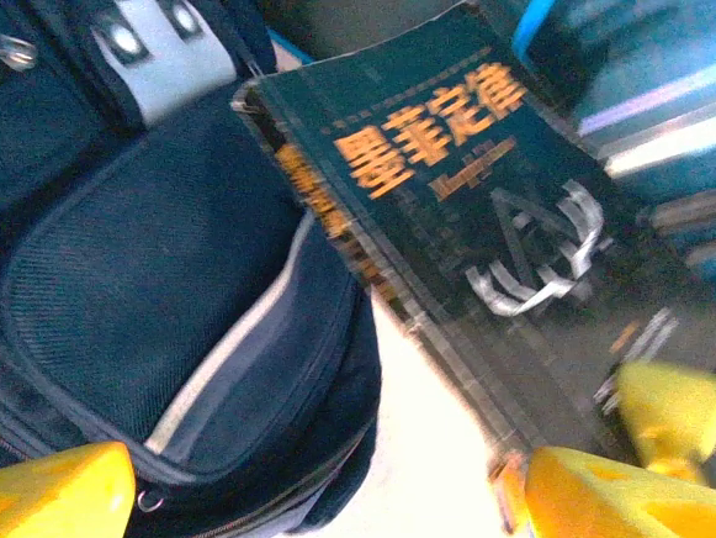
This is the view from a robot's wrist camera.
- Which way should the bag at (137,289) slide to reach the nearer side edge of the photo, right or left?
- Left.
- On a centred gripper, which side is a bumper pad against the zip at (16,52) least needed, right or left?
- Right.
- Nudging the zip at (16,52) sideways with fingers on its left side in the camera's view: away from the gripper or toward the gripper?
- Toward the gripper.
